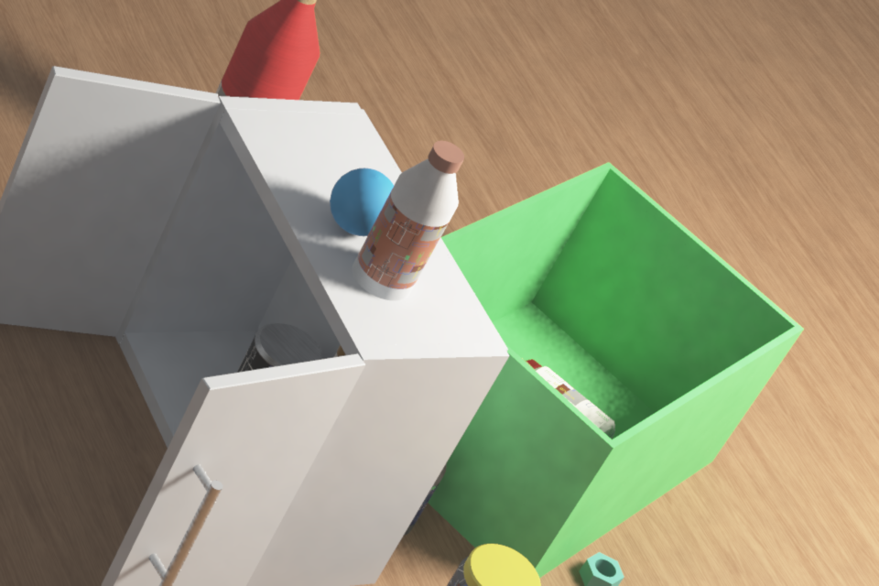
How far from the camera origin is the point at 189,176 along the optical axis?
230.7 centimetres

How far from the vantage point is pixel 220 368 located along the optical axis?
8.025 feet

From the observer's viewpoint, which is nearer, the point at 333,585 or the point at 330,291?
the point at 330,291

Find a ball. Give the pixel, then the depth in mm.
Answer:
[359, 200], 2137 mm

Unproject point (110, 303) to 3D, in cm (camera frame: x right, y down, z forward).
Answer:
(-34.2, 1.1, 240.2)

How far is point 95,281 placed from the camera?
2375 millimetres

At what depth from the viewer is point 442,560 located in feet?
7.853

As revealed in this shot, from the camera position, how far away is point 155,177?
229.7cm

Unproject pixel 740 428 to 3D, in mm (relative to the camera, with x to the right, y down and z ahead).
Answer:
(362, 163, 2784)

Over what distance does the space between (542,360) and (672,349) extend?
0.153 metres

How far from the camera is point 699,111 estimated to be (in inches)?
130.65

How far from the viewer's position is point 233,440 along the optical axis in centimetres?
201.6

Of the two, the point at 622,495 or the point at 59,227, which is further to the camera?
the point at 622,495

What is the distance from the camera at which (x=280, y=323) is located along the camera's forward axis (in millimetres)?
2363

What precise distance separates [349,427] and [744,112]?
1418mm

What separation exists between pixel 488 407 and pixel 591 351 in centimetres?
42.1

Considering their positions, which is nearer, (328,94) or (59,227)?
(59,227)

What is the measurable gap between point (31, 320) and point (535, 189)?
82.5 cm
